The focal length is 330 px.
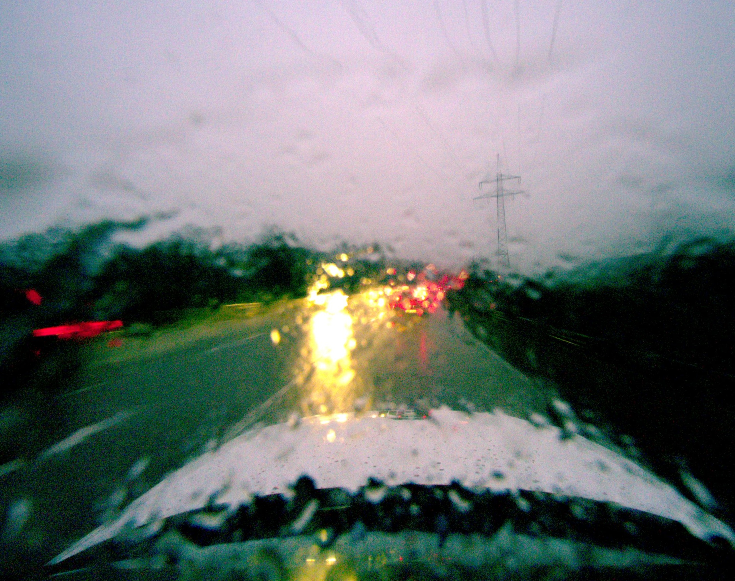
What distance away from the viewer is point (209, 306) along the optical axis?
58.6 ft

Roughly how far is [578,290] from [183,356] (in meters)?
13.8

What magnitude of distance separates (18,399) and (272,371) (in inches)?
133

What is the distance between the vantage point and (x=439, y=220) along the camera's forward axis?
1960cm

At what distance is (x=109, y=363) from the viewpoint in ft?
24.3

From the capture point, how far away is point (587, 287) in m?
12.1

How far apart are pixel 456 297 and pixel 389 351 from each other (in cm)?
1321

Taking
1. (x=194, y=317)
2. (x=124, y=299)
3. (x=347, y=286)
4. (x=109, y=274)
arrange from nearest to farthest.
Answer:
(x=124, y=299) → (x=194, y=317) → (x=109, y=274) → (x=347, y=286)

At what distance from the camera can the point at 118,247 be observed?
33.8m

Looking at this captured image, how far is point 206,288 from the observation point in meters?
17.5

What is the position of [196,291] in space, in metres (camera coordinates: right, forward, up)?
(-8.23, 16.86, -0.03)

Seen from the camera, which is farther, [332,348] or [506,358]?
[332,348]

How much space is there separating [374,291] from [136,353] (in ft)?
141

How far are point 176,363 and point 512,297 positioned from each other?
19520 millimetres

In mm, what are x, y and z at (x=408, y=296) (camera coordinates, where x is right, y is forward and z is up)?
(1780, 13811, -232)

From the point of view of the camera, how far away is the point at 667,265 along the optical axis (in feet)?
24.7

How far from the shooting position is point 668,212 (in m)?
8.72

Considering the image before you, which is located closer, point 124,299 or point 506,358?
point 506,358

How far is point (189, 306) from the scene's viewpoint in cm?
1643

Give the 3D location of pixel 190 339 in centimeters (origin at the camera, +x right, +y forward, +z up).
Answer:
(-525, 1040, -144)

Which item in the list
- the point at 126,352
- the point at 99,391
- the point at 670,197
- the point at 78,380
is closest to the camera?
the point at 99,391

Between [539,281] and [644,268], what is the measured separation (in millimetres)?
5666

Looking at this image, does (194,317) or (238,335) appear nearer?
(238,335)
